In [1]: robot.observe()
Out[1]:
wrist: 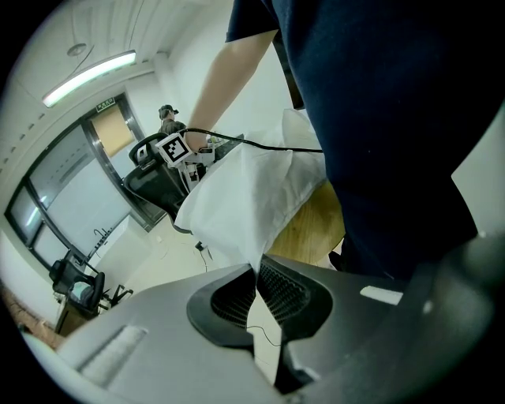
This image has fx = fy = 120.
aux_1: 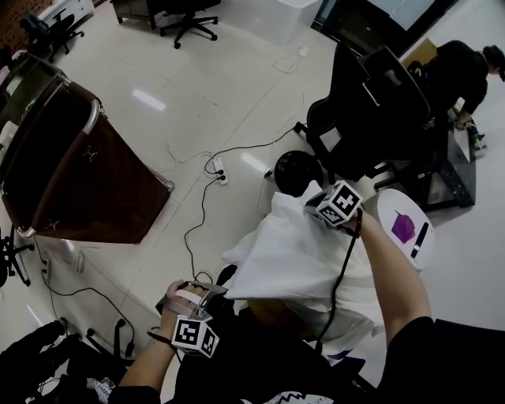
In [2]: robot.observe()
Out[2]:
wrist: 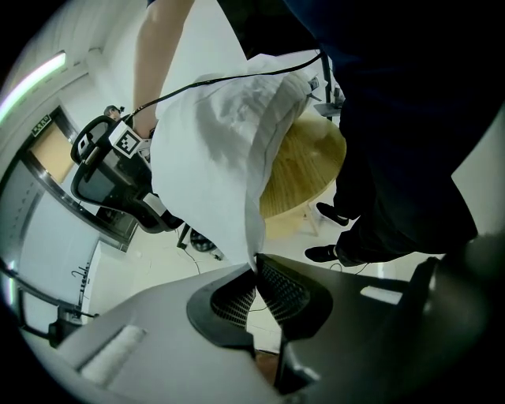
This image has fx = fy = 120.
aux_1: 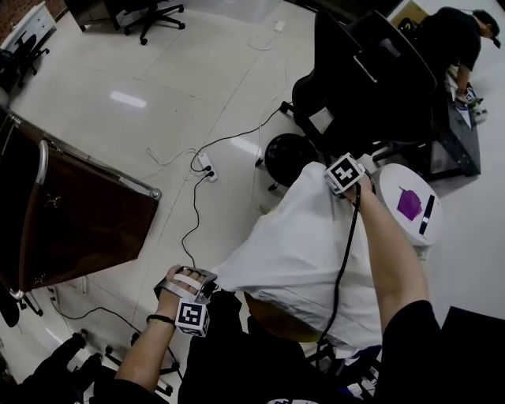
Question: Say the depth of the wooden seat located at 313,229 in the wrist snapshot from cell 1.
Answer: 0.320 m

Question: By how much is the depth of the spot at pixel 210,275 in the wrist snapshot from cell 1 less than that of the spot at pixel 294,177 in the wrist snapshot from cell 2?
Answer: 0.150 m

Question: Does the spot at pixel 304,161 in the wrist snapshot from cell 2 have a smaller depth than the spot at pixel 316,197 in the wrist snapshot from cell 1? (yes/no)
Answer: Yes

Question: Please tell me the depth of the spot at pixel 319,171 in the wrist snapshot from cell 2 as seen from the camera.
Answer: 0.215 m

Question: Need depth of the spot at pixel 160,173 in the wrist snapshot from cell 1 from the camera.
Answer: 0.613 m

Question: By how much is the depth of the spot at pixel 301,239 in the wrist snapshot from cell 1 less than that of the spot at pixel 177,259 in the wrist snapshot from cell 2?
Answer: 0.732 m

